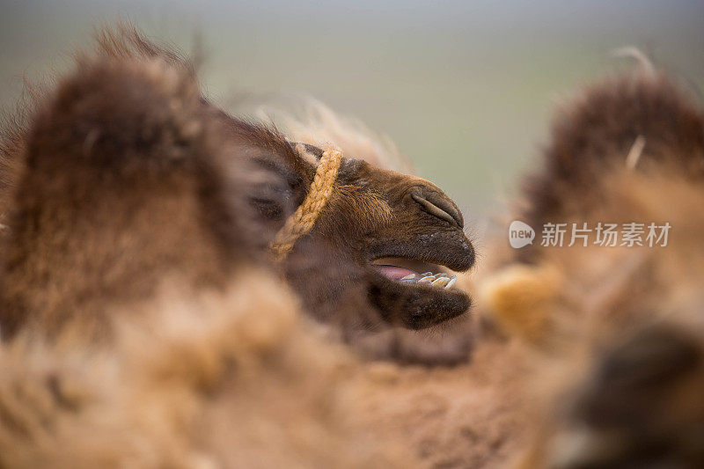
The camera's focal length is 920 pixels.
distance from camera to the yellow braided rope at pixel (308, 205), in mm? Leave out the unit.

1296

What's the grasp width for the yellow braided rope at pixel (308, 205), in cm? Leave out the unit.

3

